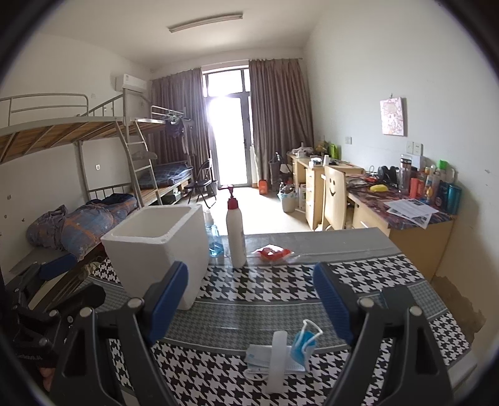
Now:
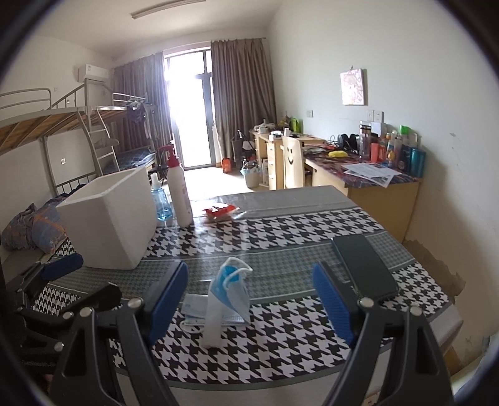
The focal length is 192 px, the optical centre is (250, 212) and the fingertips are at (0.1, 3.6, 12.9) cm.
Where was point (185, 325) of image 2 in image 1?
[248, 373]
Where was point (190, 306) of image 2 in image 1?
[254, 356]
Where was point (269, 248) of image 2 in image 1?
[324, 298]
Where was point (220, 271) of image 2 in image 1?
[300, 336]
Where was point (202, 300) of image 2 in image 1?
[266, 350]
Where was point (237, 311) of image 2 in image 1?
[303, 365]
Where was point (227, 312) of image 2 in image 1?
[290, 363]
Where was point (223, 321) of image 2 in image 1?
[285, 371]
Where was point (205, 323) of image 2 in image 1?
[269, 372]
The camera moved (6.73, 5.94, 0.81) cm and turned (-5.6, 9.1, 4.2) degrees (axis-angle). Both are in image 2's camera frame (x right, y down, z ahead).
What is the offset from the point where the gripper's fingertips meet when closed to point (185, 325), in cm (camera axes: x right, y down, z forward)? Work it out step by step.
Same point in image 1: (248, 373)
Lens distortion: too large to triangulate
Estimated depth ≈ 21.9 cm
Right of the camera ≈ -8.8 cm
Down from the camera ≈ 15.4 cm
Offset = (right, down, depth) − fingertips = (-8.8, 15.4, 21.9) − (0.1, 3.6, 12.9) = (-8.9, 11.8, 9.0) cm
Between the fingers? no
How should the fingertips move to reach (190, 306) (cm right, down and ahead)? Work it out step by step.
Same point in image 1: (254, 356)
Lens distortion: too large to triangulate
Estimated depth ≈ 23.7 cm
Right of the camera ≈ -8.4 cm
Down from the camera ≈ 13.1 cm
Offset = (right, down, depth) − fingertips = (-8.4, 13.1, 23.7) − (0.1, 3.6, 12.9) = (-8.5, 9.5, 10.8) cm
Between the fingers? no
